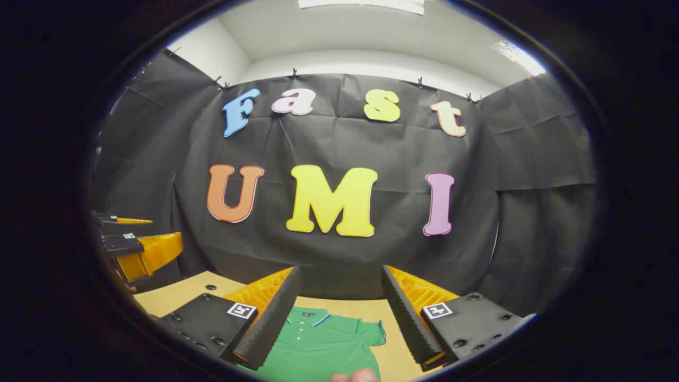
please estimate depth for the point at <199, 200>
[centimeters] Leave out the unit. 65.0
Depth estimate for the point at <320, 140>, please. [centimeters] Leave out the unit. 73.2
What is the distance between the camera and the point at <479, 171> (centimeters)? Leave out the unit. 68.5
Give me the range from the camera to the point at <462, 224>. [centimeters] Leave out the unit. 64.5
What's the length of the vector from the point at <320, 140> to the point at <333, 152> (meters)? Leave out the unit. 0.096
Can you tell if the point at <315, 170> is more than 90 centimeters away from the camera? No.
